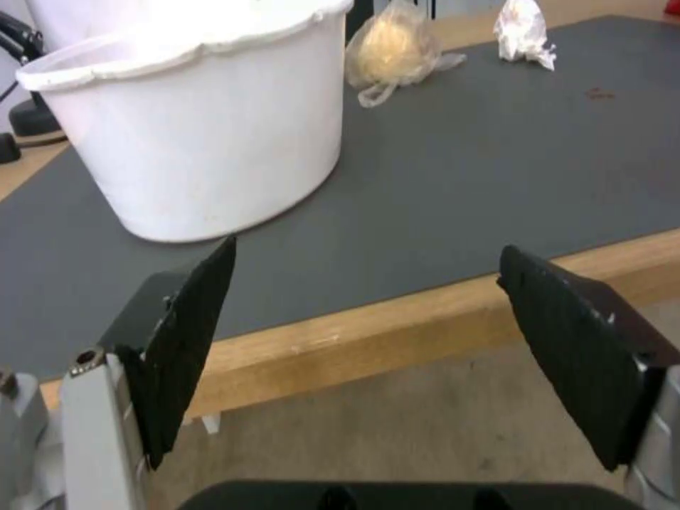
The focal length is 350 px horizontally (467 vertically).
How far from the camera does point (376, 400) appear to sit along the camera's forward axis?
105.9cm

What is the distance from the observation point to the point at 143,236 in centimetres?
23.4

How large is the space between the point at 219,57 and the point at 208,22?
0.21 meters

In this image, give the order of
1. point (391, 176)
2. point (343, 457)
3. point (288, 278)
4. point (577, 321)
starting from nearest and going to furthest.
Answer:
point (577, 321), point (288, 278), point (391, 176), point (343, 457)

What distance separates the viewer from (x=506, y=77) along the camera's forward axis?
0.38 m

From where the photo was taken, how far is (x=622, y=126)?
0.26 metres

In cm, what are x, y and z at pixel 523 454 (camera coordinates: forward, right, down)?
(89.6, 47.7, 39.1)

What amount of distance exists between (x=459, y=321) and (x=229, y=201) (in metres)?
0.14

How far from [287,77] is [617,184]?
20.4 centimetres

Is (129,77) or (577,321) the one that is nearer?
(577,321)

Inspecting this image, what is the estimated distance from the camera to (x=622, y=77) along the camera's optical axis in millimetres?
329

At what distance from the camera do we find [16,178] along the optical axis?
368mm

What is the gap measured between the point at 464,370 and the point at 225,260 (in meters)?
1.09

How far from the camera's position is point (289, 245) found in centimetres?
21.6

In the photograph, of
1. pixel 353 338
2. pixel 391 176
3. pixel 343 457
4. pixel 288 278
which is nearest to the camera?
pixel 353 338

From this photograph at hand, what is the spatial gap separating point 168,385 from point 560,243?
189mm

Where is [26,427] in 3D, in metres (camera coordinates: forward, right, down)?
(0.069, -0.063, 0.026)

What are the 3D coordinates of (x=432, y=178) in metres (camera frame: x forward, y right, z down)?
(0.249, 0.066, -0.041)

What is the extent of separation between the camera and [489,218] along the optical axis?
206 mm

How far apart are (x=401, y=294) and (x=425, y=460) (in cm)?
86.8

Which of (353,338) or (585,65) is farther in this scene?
(585,65)

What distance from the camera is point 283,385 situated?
0.561ft

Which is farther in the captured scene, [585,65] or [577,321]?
[585,65]
